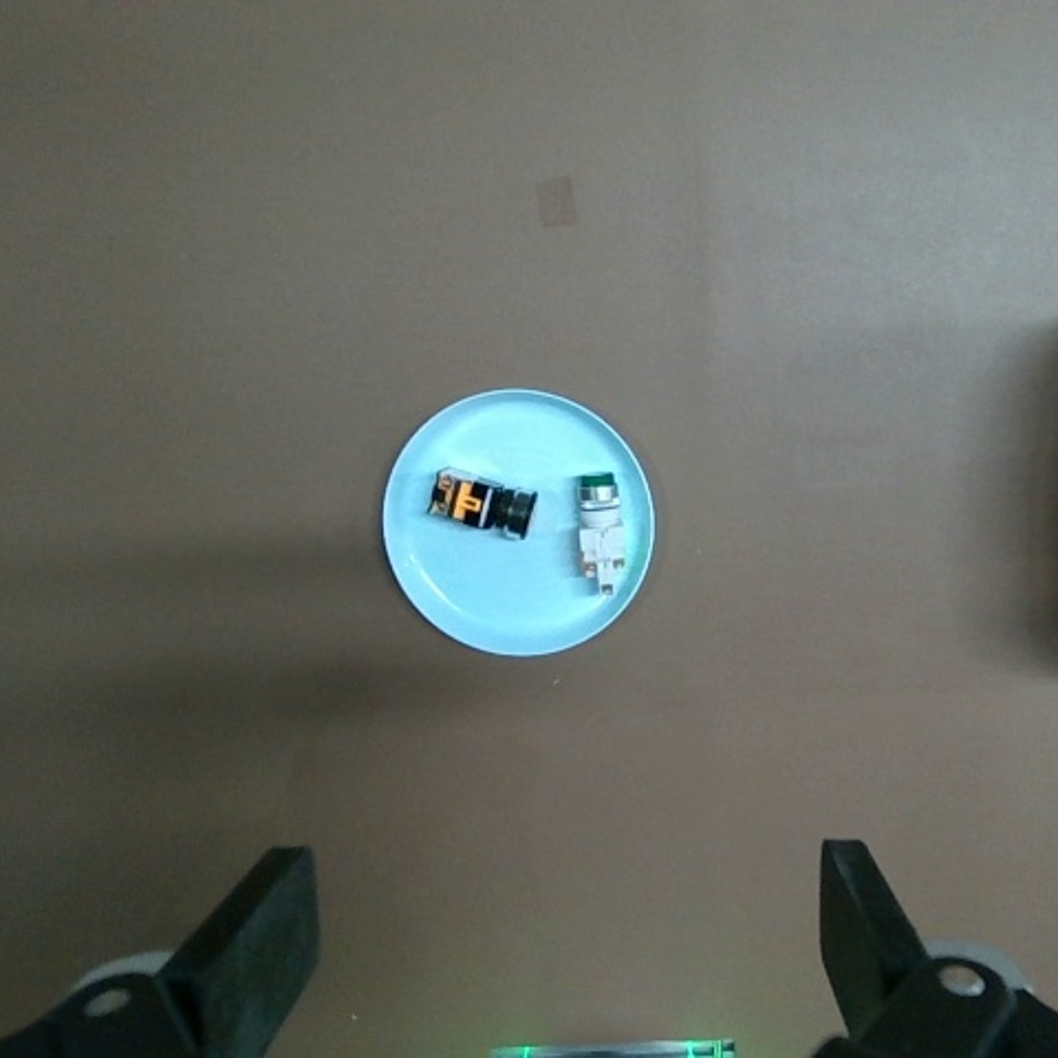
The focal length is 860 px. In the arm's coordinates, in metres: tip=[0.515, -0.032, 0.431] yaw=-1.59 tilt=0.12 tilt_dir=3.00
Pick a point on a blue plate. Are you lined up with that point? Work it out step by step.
Blue plate: at (512, 596)
Spot straight below the gripper: (621, 502)
Offset right in the picture: about -0.080 m
Offset up in the picture: about -0.069 m
Picture right, in the arm's axes = (cos(yaw), sin(yaw)) = (cos(-1.59), sin(-1.59)) = (-0.019, -1.000)
Picture up, in the arm's axes = (-sin(yaw), cos(yaw)) = (1.000, -0.019)
Move = offset right * picture right + offset up * picture up = -0.080 * (-0.019, -1.000) + (-0.069) * (1.000, -0.019) = (-0.067, 0.081) m
Goal = tip + move = (0.515, -0.032) + (-0.067, 0.081) = (0.448, 0.049) m
Distance to move = sqrt((-0.067)^2 + 0.081^2) = 0.105 m
Lined up (within 0.02 m)? 0.105 >= 0.02, so no
